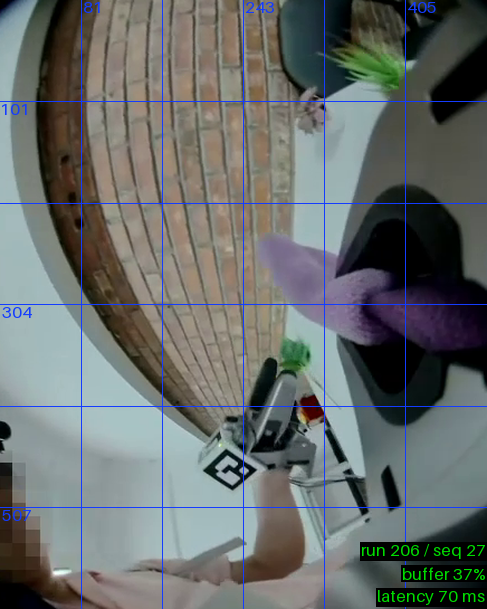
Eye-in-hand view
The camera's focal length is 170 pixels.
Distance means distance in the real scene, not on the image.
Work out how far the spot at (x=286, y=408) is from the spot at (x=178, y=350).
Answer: About 62.7 cm
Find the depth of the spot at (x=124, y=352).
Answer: About 65.4 cm
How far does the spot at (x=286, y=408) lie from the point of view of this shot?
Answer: About 18.2 cm
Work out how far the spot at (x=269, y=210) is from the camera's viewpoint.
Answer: About 44.6 cm
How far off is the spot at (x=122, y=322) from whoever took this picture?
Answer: About 56.7 cm
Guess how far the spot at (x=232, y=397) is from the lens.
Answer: About 105.0 cm
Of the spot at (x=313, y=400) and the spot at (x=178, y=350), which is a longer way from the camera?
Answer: The spot at (x=313, y=400)
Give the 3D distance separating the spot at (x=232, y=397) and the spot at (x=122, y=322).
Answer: About 83.1 cm
